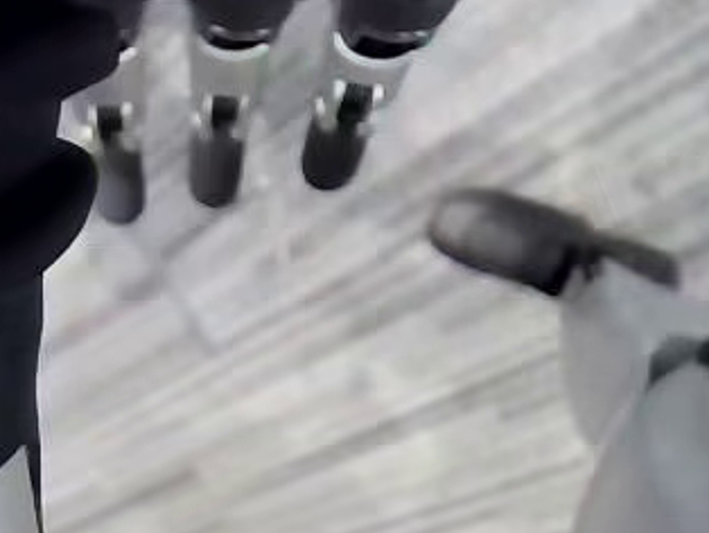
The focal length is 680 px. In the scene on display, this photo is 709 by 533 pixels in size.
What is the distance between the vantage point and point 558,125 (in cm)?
61.4

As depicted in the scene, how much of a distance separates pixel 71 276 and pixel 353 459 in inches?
15.62

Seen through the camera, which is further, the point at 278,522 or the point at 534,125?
the point at 278,522

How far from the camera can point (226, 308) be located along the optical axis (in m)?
0.744

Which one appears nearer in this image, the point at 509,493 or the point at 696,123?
the point at 696,123

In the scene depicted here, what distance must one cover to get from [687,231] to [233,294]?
0.416 meters

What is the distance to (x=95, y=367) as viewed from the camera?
81.6 centimetres

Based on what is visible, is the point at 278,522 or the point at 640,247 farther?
the point at 278,522

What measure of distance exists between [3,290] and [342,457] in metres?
0.755

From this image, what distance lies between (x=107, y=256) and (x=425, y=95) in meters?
0.392

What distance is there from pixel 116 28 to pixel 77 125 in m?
0.106

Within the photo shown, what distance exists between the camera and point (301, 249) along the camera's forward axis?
27.57 inches

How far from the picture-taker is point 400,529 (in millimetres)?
796

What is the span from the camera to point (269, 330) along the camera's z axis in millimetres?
743

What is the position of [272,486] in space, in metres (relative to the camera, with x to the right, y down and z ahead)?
(-0.100, 0.268, 0.817)

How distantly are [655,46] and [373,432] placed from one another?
44.0 cm

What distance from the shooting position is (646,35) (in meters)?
0.584

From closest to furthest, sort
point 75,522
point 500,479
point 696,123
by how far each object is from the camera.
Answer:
point 696,123
point 500,479
point 75,522

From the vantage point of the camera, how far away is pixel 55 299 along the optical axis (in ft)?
2.612

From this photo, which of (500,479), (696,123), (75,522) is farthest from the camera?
(75,522)

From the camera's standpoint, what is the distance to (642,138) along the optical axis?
60.7cm

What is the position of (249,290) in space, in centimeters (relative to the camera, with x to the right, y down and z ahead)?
(-11.4, 2.5, 73.0)

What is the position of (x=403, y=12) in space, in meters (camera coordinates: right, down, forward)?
(0.007, -0.040, 0.112)
